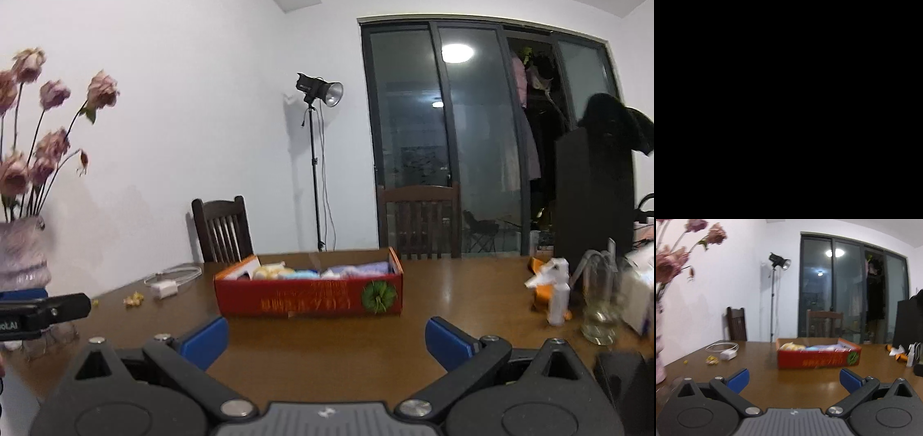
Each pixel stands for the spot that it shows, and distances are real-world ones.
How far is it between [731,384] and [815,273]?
241.4 centimetres

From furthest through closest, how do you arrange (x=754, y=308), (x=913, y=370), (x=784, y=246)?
(x=784, y=246) → (x=754, y=308) → (x=913, y=370)

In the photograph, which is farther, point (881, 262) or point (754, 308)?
point (881, 262)

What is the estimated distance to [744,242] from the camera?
1242mm

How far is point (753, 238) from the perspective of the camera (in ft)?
4.907

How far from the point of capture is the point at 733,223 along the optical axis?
0.887 meters

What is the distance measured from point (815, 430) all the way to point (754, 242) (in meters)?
1.941

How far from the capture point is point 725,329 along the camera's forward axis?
1.040 metres

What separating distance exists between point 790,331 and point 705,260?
170.5cm

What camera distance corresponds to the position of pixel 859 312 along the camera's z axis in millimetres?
2299

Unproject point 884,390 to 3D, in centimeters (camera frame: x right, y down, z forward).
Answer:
(6.6, 4.3, 7.5)

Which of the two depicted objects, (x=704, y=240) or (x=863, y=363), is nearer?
(x=704, y=240)

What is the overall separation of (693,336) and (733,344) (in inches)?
9.93

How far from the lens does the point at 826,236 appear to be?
6.848 feet

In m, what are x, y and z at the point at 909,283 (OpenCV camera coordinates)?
(2.487, -0.970, 2.056)

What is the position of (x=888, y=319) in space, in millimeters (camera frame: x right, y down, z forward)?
(1912, -186, 2247)

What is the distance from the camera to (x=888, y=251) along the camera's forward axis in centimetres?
204.6

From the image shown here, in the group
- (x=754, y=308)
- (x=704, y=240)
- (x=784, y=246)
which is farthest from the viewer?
(x=784, y=246)

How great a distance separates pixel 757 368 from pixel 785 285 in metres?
1.847

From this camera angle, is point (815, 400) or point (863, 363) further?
point (863, 363)

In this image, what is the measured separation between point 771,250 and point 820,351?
2.138m

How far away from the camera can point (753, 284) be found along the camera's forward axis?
69.80 inches

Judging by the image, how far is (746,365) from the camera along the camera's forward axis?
1.673 feet
